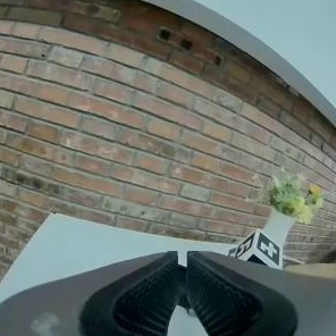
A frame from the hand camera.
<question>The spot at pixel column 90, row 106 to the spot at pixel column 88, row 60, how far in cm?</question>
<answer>14.0 cm</answer>
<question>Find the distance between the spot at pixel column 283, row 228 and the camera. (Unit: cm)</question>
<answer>39.8 cm</answer>
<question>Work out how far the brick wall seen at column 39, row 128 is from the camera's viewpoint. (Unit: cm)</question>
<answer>46.4 cm</answer>
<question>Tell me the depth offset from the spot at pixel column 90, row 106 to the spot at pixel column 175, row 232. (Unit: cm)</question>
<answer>15.5 cm</answer>
